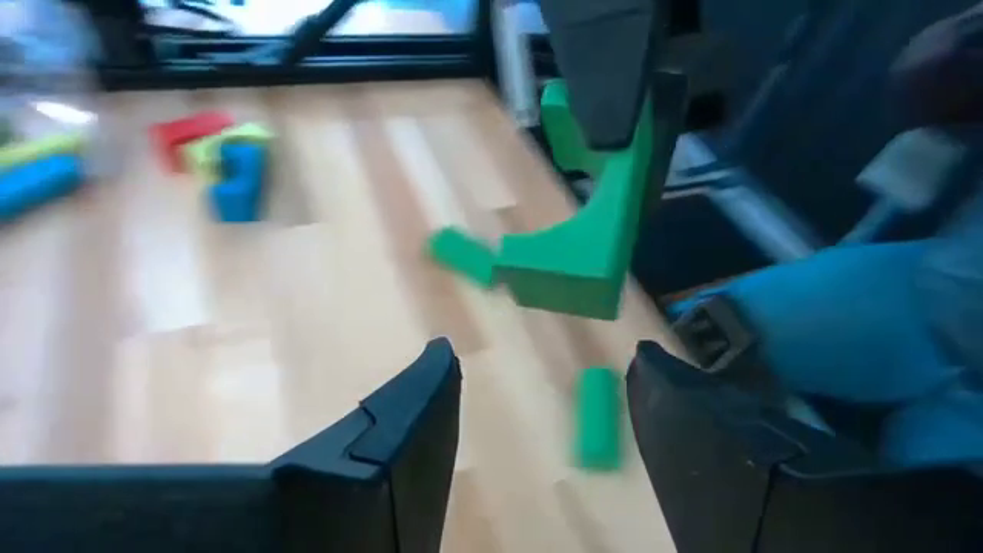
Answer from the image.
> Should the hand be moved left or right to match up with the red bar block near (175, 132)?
left
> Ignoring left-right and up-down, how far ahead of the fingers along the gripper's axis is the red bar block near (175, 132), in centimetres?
31.7
